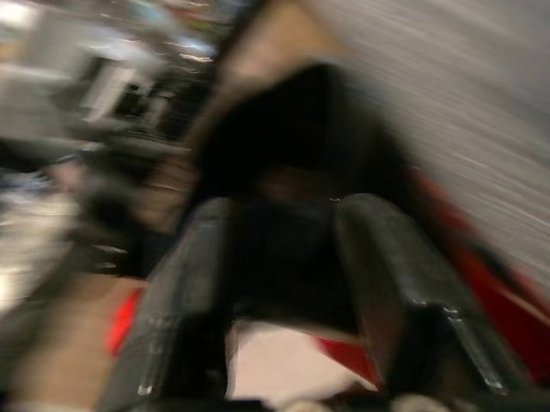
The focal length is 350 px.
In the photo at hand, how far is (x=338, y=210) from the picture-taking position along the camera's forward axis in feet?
0.33

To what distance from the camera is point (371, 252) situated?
0.07 metres

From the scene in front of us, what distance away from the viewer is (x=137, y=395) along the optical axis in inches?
2.28

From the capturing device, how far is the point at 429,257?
0.220ft

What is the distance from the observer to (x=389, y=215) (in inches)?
3.09

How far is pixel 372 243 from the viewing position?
0.07m

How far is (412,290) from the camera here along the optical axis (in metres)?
0.06

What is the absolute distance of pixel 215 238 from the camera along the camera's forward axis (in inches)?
2.81

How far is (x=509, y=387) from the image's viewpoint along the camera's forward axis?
0.188 ft
